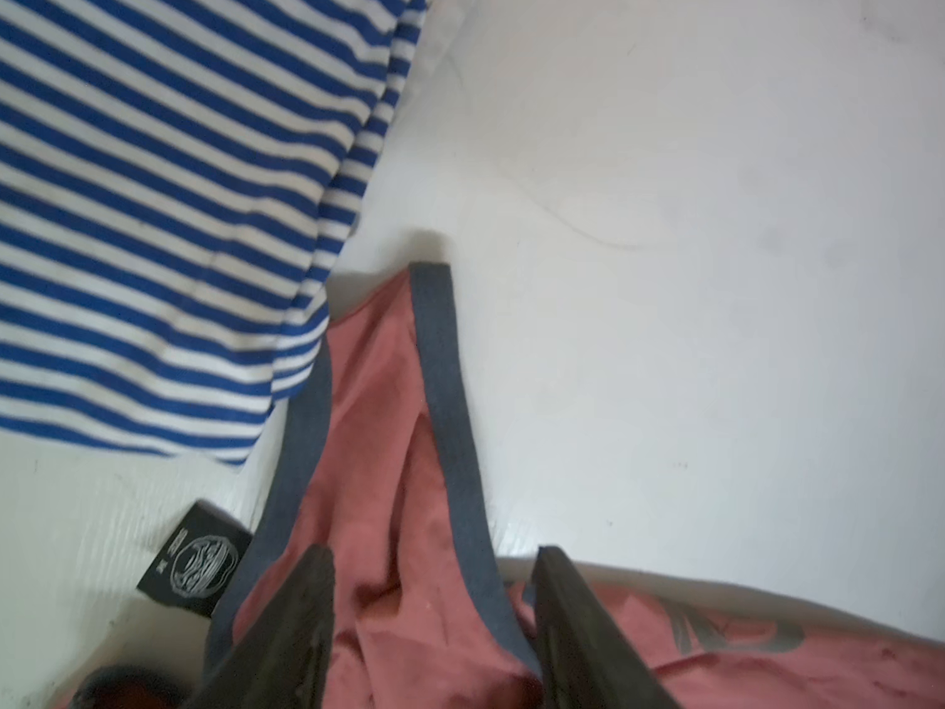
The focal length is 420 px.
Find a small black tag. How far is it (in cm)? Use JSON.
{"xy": [193, 559], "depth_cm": 18.8}
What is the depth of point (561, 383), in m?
0.203
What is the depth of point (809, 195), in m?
0.201
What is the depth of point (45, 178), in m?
0.130
